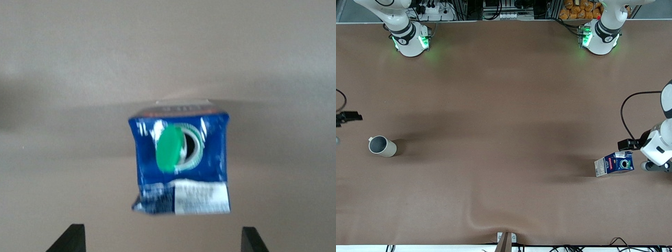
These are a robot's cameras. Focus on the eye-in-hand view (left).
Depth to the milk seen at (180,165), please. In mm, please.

183 millimetres

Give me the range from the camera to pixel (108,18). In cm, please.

36.0 centimetres

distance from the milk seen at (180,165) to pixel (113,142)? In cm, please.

22.0 centimetres

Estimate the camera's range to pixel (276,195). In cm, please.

38.8 centimetres

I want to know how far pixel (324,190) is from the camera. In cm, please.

38.3 centimetres

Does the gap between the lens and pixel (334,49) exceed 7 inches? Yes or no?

Yes

